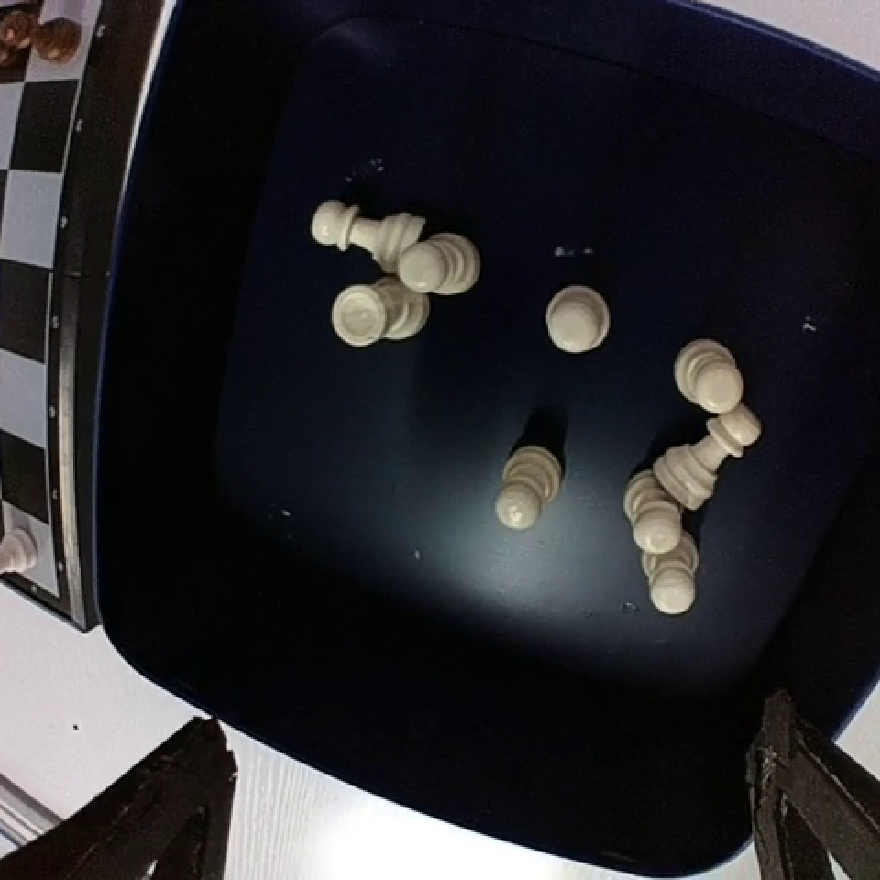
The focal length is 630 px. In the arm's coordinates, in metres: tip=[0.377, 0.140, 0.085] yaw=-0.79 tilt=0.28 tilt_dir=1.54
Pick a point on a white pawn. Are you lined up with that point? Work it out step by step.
White pawn: pixel (530, 481)
Spot straight below the gripper: (546, 549)
Gap right in the image ≈ -0.003 m
Gap up in the image ≈ 0.024 m
Image right, in the arm's axes = (cos(yaw), sin(yaw)) = (cos(-0.79), sin(-0.79)) = (0.704, -0.710)
Image up, in the arm's axes = (-sin(yaw), cos(yaw)) = (0.710, 0.704)
Move = gap right * image right + gap up * image up = -0.003 * (0.704, -0.710) + 0.024 * (0.710, 0.704) = (0.015, 0.019) m
New position = tip + move = (0.377, 0.140) + (0.015, 0.019) = (0.392, 0.159) m
Distance to move = sqrt(0.015^2 + 0.019^2) = 0.024 m
Lined up (within 0.02 m)? 0.024 >= 0.02, so no
